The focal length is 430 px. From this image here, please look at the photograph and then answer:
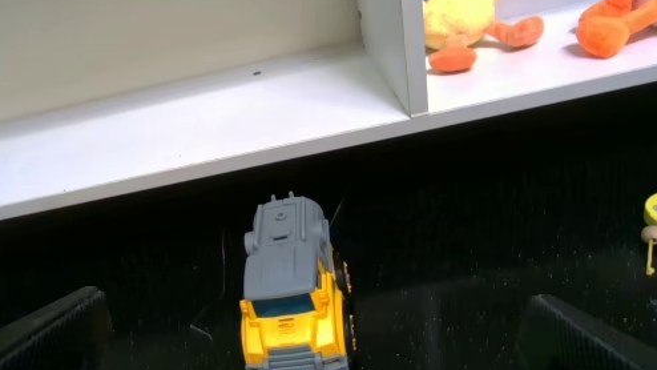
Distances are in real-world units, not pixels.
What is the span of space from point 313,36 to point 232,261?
0.806 feet

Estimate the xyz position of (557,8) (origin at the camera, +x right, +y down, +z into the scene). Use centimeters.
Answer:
(20.4, -15.8, 40.4)

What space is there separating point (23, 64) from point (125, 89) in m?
0.11

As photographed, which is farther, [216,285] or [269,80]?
[269,80]

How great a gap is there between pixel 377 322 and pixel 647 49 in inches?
10.22

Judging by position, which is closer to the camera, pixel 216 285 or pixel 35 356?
pixel 35 356

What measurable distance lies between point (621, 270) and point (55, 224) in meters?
0.49

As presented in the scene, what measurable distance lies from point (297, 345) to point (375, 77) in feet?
0.75

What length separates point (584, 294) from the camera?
0.27m

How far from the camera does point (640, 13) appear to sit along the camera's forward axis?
0.32m

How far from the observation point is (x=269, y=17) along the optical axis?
42.9 cm

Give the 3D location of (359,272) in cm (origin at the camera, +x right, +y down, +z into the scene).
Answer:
(2.1, 6.2, 31.0)

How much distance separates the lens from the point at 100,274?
13.87 inches

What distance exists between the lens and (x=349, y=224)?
1.167 ft

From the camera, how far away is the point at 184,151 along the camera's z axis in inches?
12.27

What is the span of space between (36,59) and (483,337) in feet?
1.59

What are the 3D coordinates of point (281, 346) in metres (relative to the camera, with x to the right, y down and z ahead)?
(-0.025, 0.083, 0.219)

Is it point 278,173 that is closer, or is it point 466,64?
point 466,64

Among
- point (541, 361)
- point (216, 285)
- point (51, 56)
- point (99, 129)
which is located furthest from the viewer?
point (51, 56)

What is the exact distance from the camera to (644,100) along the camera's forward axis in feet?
1.41

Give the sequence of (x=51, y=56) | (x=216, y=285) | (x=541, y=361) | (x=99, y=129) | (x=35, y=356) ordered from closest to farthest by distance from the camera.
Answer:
(x=35, y=356), (x=541, y=361), (x=216, y=285), (x=99, y=129), (x=51, y=56)

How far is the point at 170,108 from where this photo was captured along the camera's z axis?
0.39 meters

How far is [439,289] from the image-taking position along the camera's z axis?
287 mm
